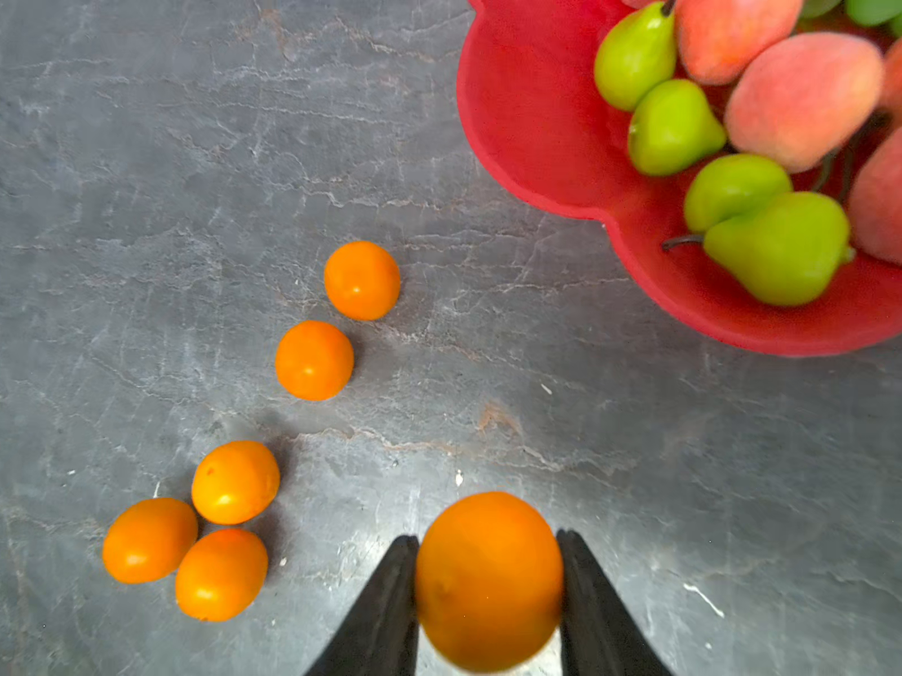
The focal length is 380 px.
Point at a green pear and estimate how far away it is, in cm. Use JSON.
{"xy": [675, 130], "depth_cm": 13.7}
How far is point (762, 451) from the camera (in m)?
0.144
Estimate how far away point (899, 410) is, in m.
0.137
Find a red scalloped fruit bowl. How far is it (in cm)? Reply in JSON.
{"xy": [544, 130], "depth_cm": 14.8}
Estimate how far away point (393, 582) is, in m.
0.076
